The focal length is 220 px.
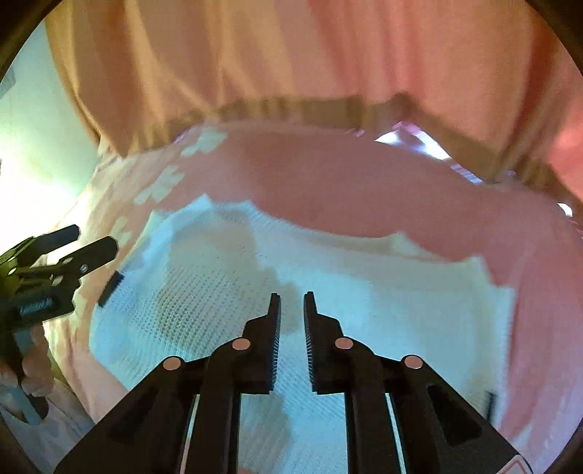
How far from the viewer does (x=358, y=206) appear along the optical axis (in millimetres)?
311

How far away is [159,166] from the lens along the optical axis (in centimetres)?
47.6

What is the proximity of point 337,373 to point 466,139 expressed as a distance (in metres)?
0.386

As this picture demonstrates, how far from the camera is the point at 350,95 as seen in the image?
1.042ft

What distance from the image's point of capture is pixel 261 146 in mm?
426

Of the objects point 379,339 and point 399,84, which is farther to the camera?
point 399,84

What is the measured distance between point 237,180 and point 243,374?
378 millimetres

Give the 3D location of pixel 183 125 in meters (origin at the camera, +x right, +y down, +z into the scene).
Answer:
(-0.269, -0.287, 0.449)

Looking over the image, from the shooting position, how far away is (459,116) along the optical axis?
237 mm

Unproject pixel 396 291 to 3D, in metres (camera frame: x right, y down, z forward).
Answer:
(0.115, 0.053, 0.231)

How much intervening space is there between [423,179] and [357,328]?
26.1 cm

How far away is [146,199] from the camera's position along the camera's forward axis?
0.434m

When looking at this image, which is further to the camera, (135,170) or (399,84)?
(135,170)

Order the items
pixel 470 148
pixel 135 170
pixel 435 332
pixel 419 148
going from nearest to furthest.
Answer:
pixel 435 332, pixel 470 148, pixel 419 148, pixel 135 170

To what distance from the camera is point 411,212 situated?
0.944 ft

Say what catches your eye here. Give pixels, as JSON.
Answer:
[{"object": "pale wall", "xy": [33, 146]}]

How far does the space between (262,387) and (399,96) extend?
0.415m

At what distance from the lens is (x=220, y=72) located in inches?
12.77
